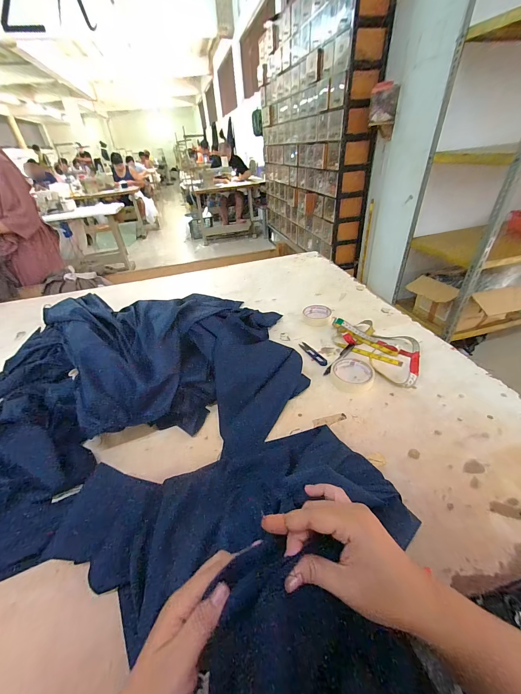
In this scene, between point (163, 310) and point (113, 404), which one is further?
point (163, 310)

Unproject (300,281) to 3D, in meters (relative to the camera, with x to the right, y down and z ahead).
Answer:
(0.149, -0.243, 1.025)

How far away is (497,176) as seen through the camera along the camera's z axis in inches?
48.28

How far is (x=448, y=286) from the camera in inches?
62.69

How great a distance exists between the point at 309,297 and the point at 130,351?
0.59m

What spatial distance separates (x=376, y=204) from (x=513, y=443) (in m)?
2.01

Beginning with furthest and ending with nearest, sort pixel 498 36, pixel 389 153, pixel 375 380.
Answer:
pixel 389 153
pixel 498 36
pixel 375 380

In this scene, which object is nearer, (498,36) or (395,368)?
(395,368)

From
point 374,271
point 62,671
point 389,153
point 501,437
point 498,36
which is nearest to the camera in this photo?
point 62,671

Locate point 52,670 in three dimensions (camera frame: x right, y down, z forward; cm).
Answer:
(-22.4, 34.7, 29.7)

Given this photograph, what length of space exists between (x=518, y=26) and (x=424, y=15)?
0.68 m

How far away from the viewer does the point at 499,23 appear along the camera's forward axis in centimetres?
114.1

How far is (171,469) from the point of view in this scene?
464 mm

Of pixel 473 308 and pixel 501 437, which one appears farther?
pixel 473 308

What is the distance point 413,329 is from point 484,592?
0.53 meters

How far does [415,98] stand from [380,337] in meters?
1.75

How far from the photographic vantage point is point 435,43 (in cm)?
142.9

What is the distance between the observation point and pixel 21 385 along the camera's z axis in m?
0.54

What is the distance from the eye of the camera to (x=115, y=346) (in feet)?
1.75

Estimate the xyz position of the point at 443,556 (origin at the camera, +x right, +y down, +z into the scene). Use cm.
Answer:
(22.6, 25.9, 34.1)

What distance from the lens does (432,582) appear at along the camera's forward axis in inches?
8.71

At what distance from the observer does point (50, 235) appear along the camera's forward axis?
4.728ft

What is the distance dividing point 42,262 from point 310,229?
2.09 metres
